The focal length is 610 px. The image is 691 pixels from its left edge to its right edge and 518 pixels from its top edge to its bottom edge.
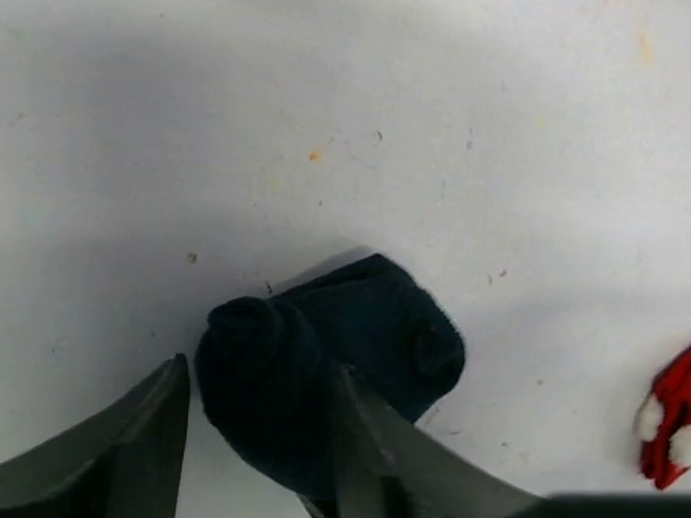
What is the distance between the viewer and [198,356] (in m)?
0.16

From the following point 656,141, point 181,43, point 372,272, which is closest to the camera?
point 181,43

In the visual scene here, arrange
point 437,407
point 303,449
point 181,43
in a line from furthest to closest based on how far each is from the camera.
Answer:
point 437,407 → point 303,449 → point 181,43

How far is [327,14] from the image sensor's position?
0.16 meters

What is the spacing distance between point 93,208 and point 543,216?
6.42 inches

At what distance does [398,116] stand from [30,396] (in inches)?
4.97

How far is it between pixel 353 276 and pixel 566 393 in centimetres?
15.4

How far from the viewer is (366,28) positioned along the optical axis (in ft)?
0.54

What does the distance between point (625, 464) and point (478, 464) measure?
133 mm

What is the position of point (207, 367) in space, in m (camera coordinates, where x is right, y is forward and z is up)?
(-0.037, 0.157, -0.029)

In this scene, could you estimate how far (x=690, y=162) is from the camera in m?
0.28

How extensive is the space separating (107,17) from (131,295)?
64 millimetres

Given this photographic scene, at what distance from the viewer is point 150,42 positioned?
134mm

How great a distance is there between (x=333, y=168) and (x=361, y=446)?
9.6cm

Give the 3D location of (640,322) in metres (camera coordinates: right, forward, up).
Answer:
(0.141, 0.301, -0.031)

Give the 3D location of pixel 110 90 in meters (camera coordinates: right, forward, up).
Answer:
(-0.052, 0.132, 0.038)

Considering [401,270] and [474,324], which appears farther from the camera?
[474,324]

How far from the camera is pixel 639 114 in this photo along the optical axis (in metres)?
0.25

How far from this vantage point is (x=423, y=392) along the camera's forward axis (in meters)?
0.19

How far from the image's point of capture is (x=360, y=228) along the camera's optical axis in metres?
0.18

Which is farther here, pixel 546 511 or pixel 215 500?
pixel 215 500

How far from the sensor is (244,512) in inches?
7.63

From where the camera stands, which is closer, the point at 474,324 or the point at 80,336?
the point at 80,336
